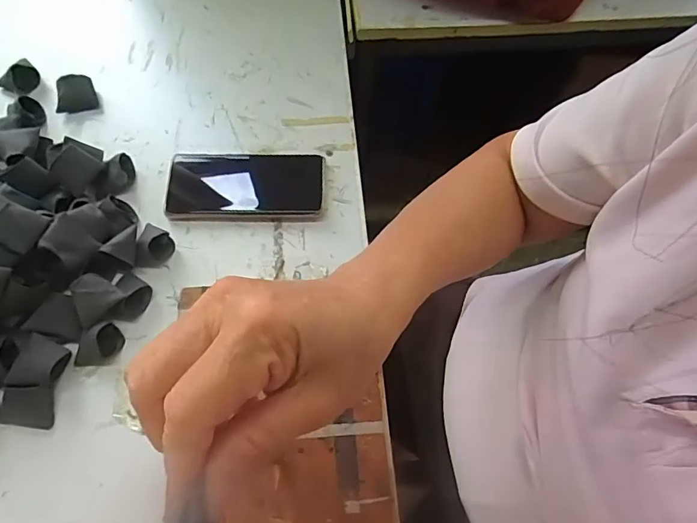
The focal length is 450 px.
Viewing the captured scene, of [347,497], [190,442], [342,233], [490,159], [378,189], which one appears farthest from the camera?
[378,189]

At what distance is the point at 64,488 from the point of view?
372mm

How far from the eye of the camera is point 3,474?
0.372 metres

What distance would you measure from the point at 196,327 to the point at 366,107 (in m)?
0.824

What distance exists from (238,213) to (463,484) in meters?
0.327

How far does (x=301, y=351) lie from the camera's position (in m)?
0.160

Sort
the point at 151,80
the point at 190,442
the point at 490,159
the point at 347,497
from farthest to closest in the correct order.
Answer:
the point at 151,80
the point at 347,497
the point at 490,159
the point at 190,442

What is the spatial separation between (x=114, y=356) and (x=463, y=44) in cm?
56.4

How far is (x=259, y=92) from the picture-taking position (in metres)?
0.531

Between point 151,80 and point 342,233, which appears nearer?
point 342,233

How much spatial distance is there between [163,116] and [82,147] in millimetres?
93

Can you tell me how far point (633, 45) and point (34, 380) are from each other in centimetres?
83.1

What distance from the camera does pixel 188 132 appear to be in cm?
51.1

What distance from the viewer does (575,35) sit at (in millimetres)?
613

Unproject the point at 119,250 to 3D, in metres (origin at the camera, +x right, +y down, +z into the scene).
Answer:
(-0.207, -0.010, 0.412)

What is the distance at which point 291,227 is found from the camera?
46.7cm

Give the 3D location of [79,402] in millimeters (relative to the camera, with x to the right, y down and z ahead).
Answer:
(-235, 123, 397)

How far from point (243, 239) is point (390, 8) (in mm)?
357

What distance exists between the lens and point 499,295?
411 millimetres

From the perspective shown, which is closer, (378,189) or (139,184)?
(139,184)

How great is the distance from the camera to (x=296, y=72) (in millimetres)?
542

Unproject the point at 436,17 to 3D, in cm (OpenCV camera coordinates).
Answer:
(11.2, -31.0, 57.6)

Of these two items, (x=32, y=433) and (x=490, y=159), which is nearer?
(x=490, y=159)
